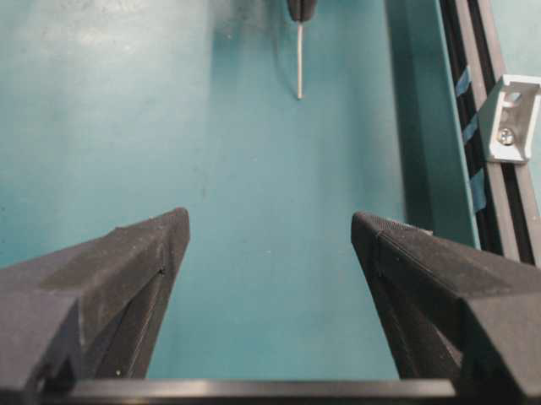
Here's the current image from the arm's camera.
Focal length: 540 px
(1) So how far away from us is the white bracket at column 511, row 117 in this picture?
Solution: From the lens, the white bracket at column 511, row 117 is about 24.8 cm away.
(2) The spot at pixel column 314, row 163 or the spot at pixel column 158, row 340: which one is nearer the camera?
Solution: Out of the spot at pixel column 314, row 163 and the spot at pixel column 158, row 340, closest to the camera is the spot at pixel column 158, row 340.
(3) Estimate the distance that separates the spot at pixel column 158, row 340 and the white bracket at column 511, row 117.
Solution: As the crow flies, the spot at pixel column 158, row 340 to the white bracket at column 511, row 117 is 18.9 cm.
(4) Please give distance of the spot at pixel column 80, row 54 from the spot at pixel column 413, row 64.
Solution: Measured point to point, the spot at pixel column 80, row 54 and the spot at pixel column 413, row 64 are 19.2 cm apart.
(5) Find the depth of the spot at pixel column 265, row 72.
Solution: From where the picture was taken, the spot at pixel column 265, row 72 is about 30.5 cm away.
